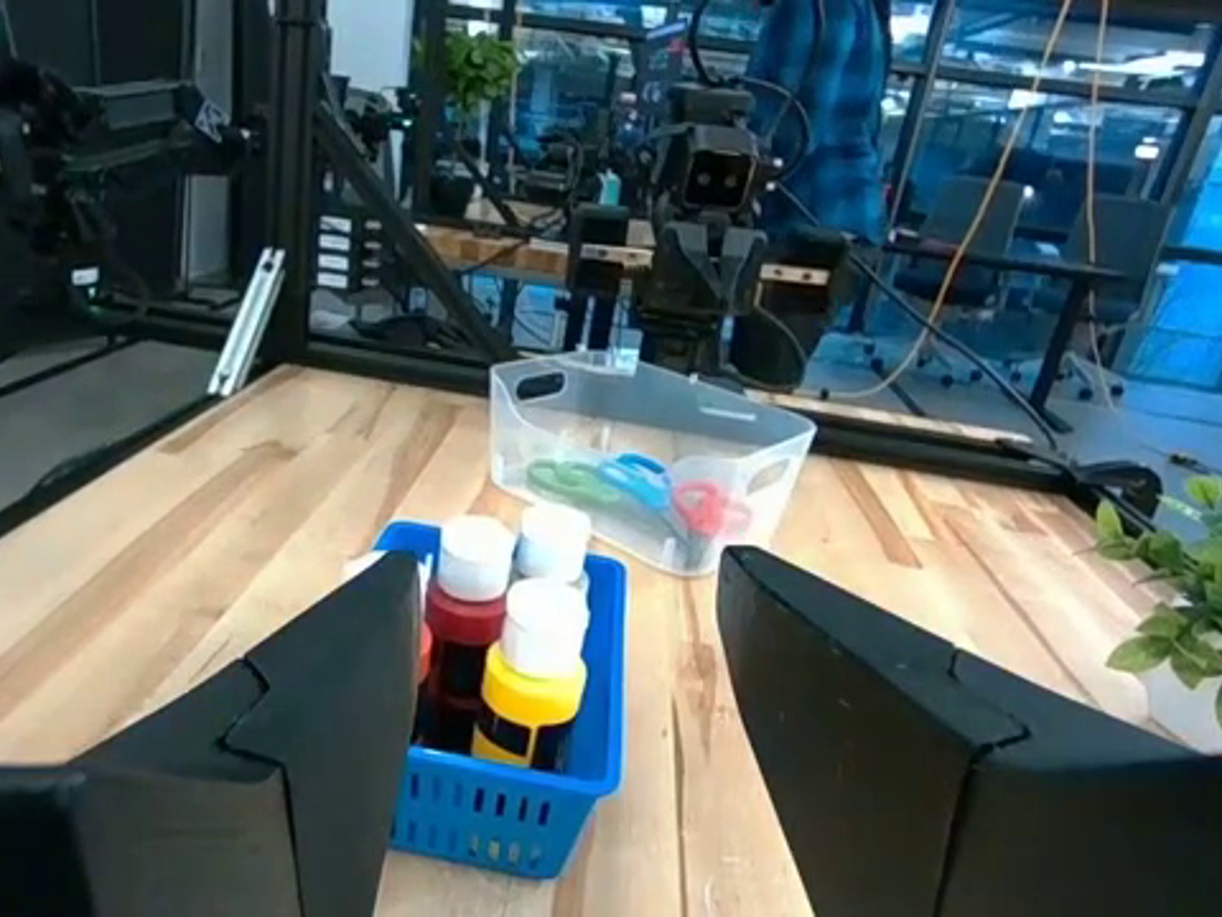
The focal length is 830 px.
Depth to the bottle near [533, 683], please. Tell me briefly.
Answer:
I'd estimate 265 millimetres.
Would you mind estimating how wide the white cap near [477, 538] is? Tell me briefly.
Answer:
Just about 26 millimetres.
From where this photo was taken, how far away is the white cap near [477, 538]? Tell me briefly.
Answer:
Somewhere near 301 millimetres.
